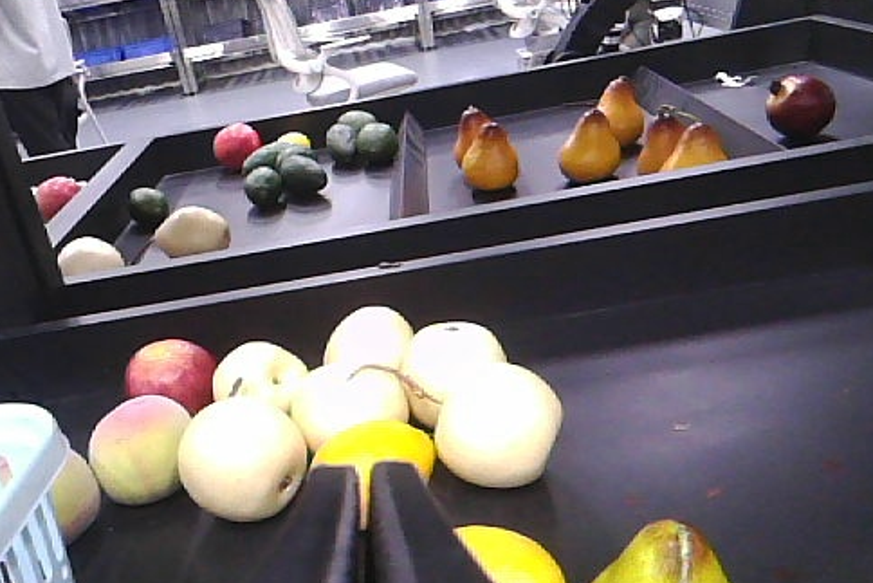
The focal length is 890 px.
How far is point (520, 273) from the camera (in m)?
0.796
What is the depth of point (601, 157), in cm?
111.6
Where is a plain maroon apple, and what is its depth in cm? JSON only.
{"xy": [799, 103], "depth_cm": 109.3}
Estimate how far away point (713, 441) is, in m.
0.597
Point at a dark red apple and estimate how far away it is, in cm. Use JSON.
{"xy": [238, 139], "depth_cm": 149.4}
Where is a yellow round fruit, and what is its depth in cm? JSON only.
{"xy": [523, 569], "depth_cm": 43.8}
